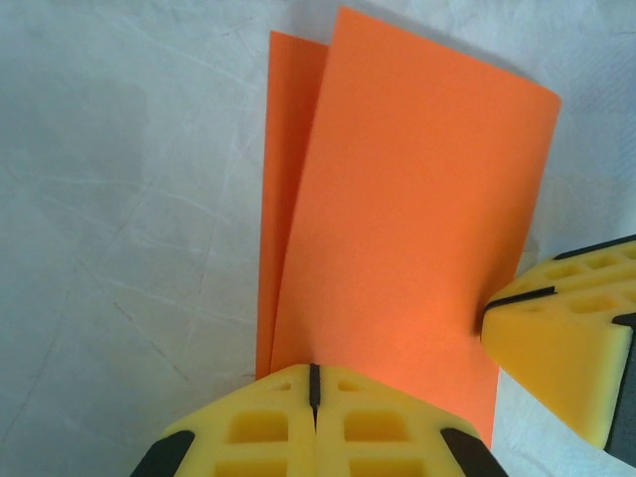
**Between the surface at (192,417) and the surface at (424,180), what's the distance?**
Somewhere around 3.0 inches.

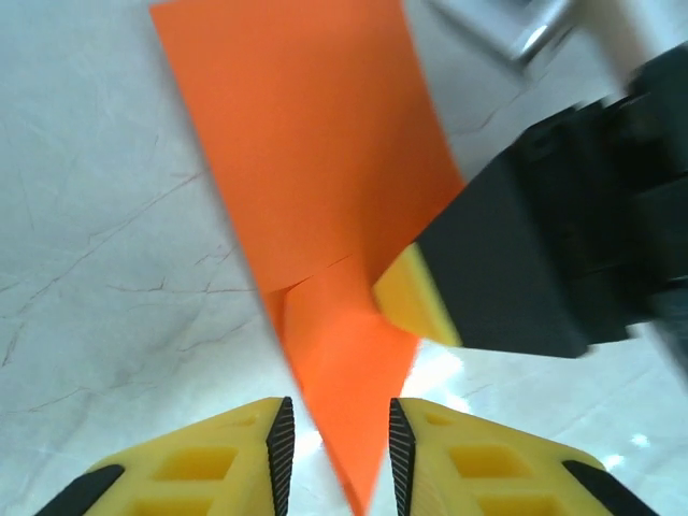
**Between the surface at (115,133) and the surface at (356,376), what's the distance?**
Somewhere around 4.7 inches.

